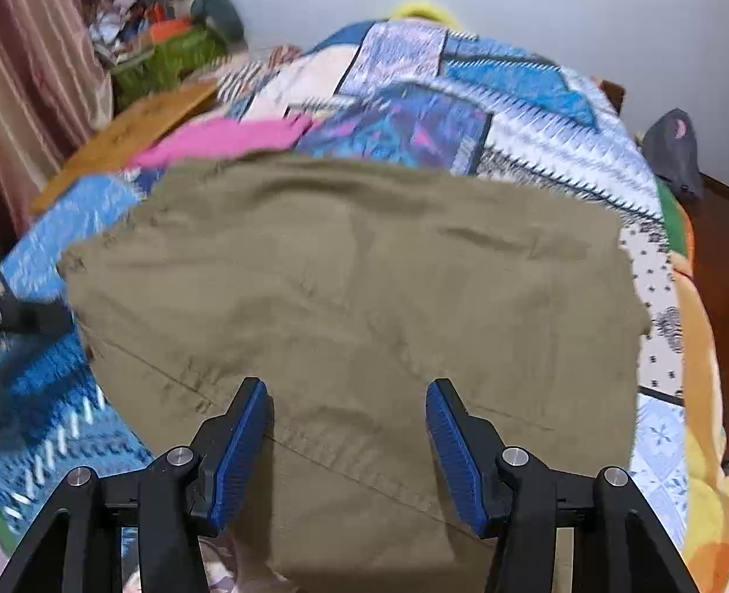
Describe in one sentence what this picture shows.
Two black gripper jaws with blue pads reach toward an olive-brown piece of fabric spread over a patchwork-patterned bed cover, with other items in the background.
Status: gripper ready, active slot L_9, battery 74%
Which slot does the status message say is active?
Slot L_9
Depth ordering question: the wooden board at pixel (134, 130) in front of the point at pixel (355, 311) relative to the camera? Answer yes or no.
No
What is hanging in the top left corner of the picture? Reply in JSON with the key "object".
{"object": "curtain"}
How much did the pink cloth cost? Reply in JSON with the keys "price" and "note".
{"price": null, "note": "The price can't be told from the photo."}
